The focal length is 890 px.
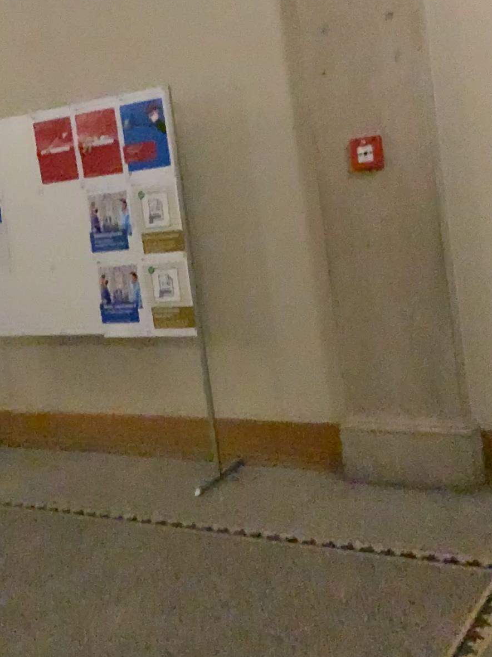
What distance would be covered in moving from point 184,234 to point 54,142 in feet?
2.81

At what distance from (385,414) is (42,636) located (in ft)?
5.73

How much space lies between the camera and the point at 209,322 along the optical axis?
4602 mm

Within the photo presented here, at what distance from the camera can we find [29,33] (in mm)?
4714

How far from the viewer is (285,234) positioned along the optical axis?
4249 mm

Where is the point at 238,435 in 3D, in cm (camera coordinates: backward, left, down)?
(-463, 4, 54)

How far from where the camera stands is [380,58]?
371 centimetres

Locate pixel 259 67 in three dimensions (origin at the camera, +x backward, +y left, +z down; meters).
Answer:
(-4.12, -0.07, -1.24)

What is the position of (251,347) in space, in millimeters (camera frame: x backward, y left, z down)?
(-4501, -26, 93)

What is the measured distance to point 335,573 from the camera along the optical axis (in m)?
3.31

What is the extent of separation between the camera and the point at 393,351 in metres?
3.97

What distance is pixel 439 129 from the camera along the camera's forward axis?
12.3 feet

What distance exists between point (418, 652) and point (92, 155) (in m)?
2.78

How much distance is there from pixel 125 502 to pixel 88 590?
88 centimetres

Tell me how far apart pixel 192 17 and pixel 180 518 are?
7.81 ft

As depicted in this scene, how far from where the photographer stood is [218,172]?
14.3ft

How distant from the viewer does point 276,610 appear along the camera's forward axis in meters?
3.09
